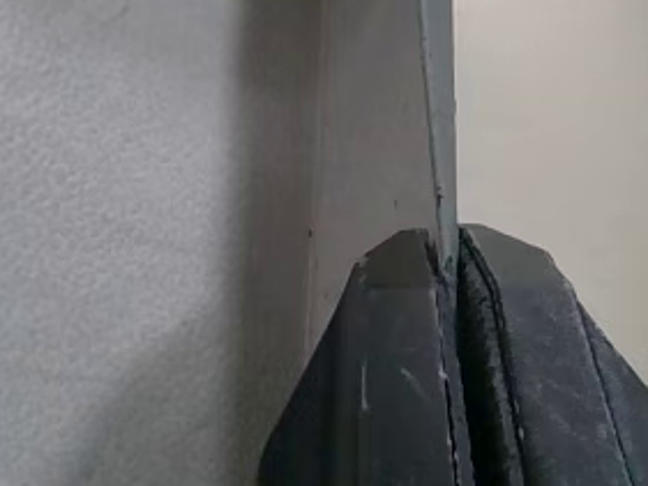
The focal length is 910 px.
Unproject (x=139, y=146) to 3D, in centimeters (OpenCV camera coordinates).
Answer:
(-2.3, -1.2, 11.2)

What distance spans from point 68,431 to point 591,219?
75mm

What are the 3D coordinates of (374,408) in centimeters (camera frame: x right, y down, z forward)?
(0.4, 1.2, 6.8)

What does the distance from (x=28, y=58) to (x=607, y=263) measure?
0.263 ft

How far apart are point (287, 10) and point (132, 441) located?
7.1 cm

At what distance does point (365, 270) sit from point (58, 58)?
45 mm

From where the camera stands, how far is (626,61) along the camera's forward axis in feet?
0.468

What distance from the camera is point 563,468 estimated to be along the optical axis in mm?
62

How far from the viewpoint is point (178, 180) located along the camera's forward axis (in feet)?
0.375

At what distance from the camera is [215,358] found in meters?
0.108

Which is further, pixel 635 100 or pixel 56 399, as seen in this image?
pixel 635 100

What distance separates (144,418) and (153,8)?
2.17 inches

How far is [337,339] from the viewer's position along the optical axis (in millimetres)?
78

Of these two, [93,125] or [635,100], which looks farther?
[635,100]

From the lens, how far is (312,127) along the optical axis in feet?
0.435

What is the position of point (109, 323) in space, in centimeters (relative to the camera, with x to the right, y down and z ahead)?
(-2.3, 0.9, 10.1)

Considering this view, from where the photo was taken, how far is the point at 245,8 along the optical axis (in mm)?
133

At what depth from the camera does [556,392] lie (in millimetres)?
68

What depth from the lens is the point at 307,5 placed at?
141 millimetres
